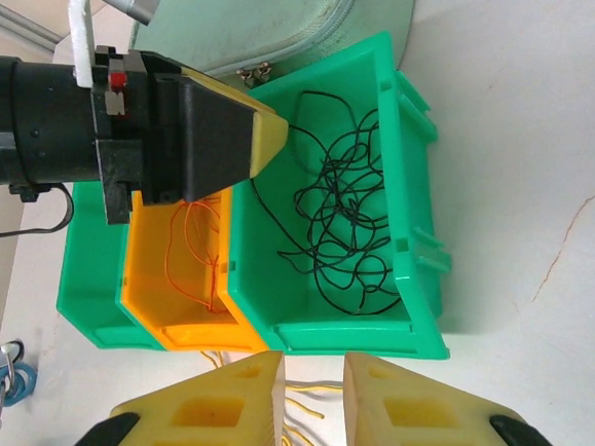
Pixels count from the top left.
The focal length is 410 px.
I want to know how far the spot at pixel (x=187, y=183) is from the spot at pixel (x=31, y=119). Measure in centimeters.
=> Roughly 7.0 centimeters.
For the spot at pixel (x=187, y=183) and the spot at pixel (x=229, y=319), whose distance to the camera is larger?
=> The spot at pixel (x=229, y=319).
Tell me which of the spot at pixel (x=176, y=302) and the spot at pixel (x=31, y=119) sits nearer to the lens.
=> The spot at pixel (x=31, y=119).
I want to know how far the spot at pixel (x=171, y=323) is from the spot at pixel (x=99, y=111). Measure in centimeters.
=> Roughly 22.7 centimeters.
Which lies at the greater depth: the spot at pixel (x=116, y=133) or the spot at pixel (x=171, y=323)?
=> The spot at pixel (x=171, y=323).
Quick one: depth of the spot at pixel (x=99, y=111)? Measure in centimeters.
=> Roughly 16.5 centimeters.
